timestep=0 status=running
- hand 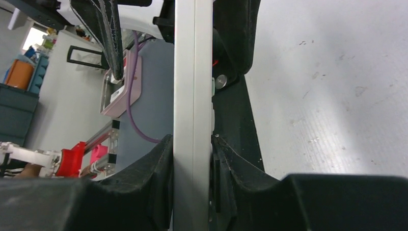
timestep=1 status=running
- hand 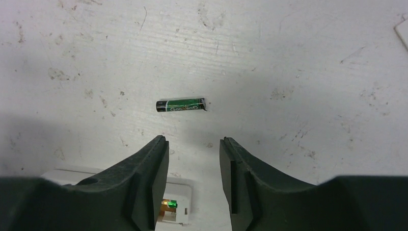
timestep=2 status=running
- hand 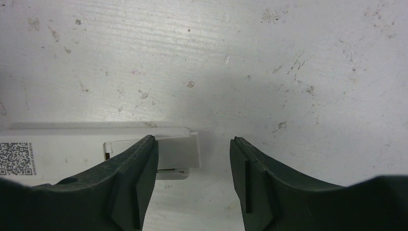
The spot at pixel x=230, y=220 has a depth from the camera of 19.1 cm.
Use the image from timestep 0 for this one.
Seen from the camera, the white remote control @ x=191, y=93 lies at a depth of 11.0 cm.
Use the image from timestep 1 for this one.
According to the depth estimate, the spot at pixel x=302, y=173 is 20.2 cm from the camera.
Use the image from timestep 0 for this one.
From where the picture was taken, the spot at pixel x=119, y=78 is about 13.2 cm away.
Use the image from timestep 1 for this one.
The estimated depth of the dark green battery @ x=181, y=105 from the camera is 19.1 cm.
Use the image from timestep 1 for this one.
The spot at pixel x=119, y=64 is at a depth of 19.8 cm.
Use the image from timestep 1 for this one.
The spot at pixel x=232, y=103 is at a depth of 19.6 cm.
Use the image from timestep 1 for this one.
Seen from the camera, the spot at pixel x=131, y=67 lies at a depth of 19.7 cm.
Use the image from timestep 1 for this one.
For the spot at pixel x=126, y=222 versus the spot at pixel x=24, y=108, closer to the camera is the spot at pixel x=126, y=222.
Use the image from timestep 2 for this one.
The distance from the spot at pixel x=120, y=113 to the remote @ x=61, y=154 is 5.0 cm.
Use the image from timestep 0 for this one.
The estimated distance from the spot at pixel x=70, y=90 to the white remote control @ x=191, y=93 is 291.1 cm.
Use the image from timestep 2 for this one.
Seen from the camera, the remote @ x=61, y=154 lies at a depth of 15.6 cm.
